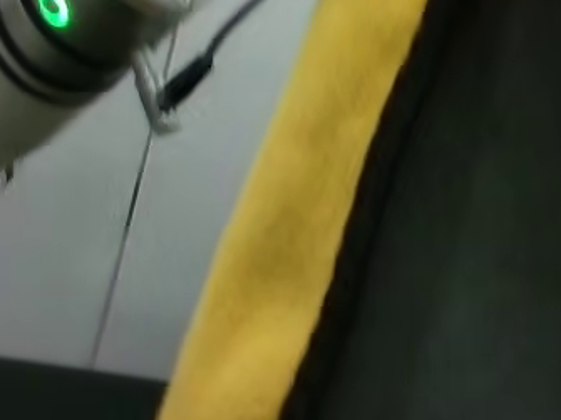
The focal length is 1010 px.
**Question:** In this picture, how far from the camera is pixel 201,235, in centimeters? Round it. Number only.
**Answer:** 77

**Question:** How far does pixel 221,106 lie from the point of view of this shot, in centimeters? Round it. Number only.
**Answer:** 76

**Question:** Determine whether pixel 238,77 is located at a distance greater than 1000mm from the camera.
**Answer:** No.

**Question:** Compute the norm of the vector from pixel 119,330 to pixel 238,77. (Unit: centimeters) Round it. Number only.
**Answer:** 21

